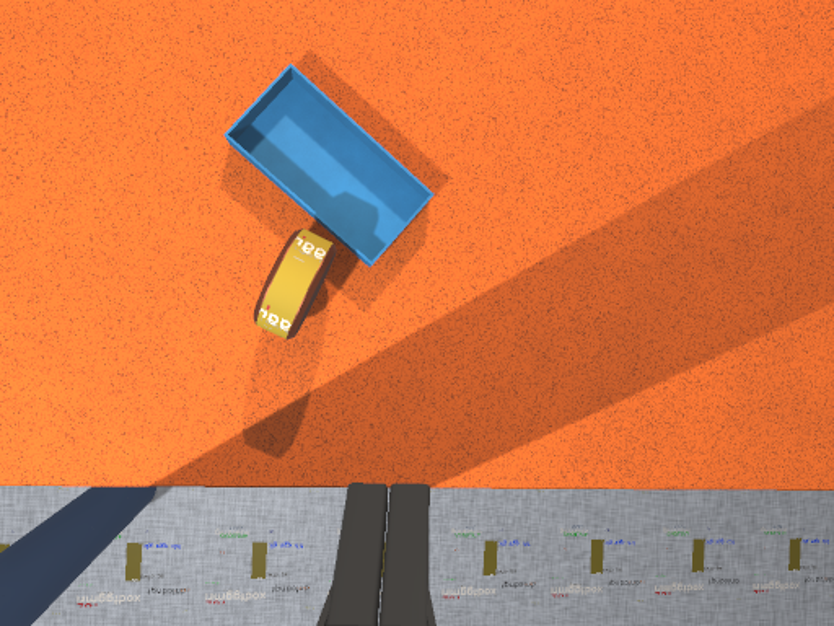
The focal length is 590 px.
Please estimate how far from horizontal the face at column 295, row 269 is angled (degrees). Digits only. 12
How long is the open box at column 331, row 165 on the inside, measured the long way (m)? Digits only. 0.15
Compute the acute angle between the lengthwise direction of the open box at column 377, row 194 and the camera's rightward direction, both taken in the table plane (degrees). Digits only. 41
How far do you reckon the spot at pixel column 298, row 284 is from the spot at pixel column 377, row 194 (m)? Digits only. 0.13
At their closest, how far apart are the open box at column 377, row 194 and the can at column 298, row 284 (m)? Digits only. 0.01
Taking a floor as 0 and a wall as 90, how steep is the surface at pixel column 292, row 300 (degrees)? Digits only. 18
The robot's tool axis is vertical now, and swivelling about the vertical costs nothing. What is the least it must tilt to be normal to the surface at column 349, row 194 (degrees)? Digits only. 0
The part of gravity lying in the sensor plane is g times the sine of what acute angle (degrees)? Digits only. 8
